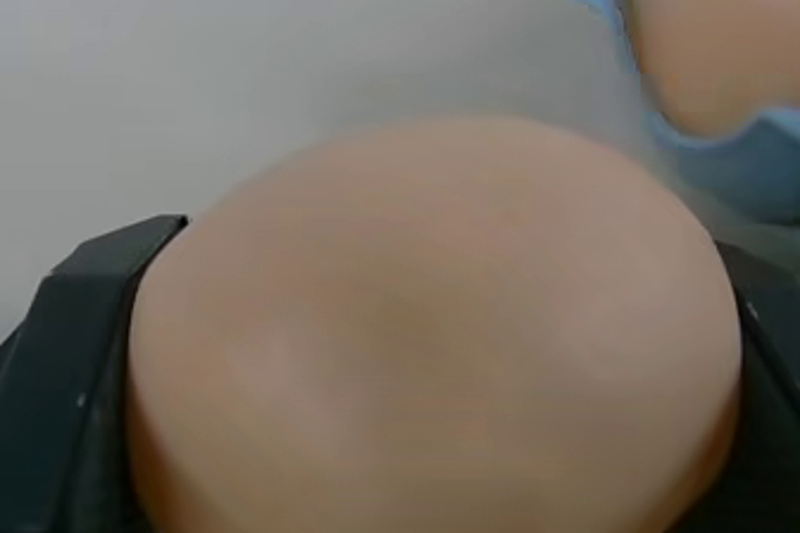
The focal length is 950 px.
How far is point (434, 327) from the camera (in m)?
0.066
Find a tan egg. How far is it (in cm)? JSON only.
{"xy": [434, 365], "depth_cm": 6.4}
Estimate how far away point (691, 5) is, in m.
0.117
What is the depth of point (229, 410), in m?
0.065
